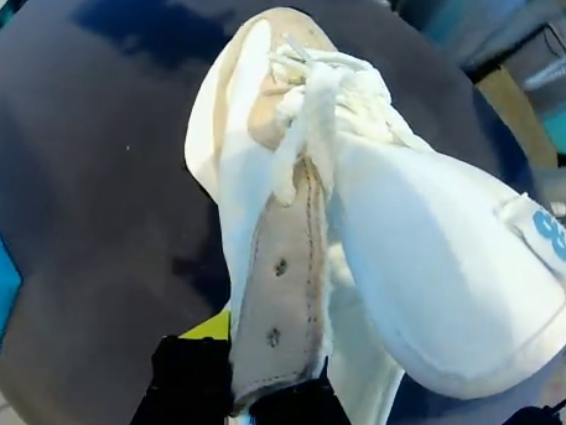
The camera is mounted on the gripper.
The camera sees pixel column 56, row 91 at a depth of 24.0 centimetres.
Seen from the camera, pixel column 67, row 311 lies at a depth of 21.9 centimetres.
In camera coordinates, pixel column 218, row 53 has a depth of 25.8 centimetres.
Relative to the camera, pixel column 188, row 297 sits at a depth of 23.4 centimetres.
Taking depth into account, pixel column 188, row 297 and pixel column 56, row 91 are 34.9 centimetres apart.
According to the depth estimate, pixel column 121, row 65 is 25.0 centimetres from the camera.
